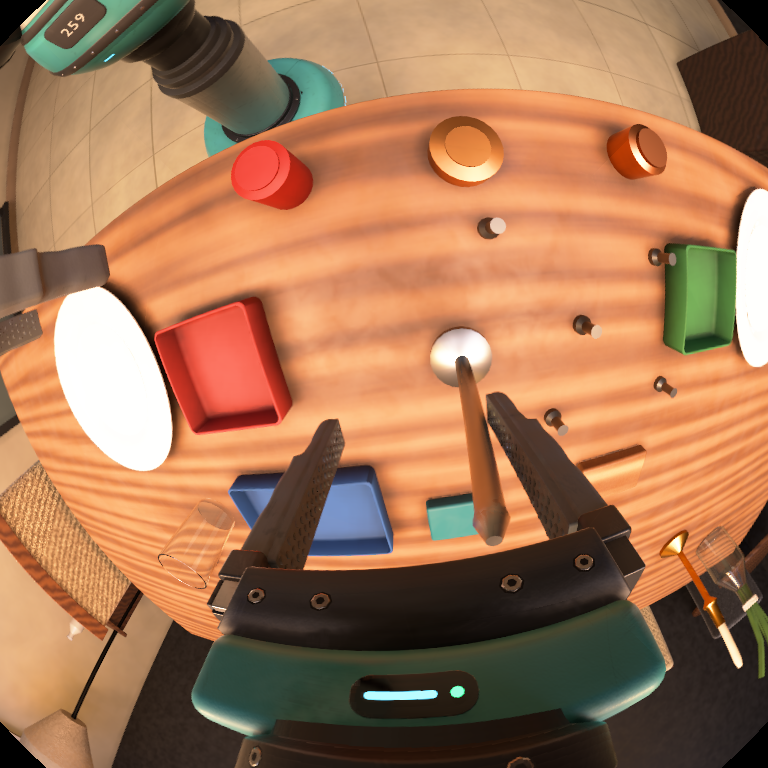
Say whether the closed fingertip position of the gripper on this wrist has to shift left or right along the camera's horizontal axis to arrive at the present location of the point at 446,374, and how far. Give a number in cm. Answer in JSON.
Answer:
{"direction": "right", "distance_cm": 3.5}

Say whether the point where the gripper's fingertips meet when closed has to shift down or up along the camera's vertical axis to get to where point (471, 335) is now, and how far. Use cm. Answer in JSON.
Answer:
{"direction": "up", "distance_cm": 5.8}

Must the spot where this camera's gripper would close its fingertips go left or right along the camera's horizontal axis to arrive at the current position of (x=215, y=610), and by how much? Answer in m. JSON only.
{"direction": "left", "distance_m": 0.060}

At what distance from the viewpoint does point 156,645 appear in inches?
57.19

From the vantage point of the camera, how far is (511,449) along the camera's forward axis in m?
0.12

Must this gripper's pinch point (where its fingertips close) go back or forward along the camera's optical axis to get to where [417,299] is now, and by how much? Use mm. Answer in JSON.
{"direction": "forward", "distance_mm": 74}

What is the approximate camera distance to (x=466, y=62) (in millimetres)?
621

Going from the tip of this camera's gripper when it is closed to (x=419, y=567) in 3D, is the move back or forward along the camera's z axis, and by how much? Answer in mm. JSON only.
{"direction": "back", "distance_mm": 112}

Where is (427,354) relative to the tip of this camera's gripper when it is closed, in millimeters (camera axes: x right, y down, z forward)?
(21, -45, 92)

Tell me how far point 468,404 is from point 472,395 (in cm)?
1.0

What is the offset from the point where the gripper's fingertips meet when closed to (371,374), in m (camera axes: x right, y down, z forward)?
(-0.027, -0.028, 0.102)

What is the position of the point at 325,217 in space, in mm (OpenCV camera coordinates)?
(-46, -132, 217)

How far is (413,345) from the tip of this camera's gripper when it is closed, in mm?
104

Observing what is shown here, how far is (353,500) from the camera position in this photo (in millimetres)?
327

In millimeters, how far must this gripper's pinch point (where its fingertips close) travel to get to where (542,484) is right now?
89

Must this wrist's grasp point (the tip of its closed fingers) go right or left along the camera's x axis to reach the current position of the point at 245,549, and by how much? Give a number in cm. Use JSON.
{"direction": "left", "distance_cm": 5.8}

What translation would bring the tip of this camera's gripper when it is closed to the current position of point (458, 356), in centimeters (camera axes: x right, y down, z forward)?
(4.3, -4.2, 7.2)

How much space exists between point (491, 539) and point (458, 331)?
177mm

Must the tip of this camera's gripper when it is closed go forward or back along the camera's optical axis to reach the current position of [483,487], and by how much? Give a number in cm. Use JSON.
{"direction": "back", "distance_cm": 5.9}
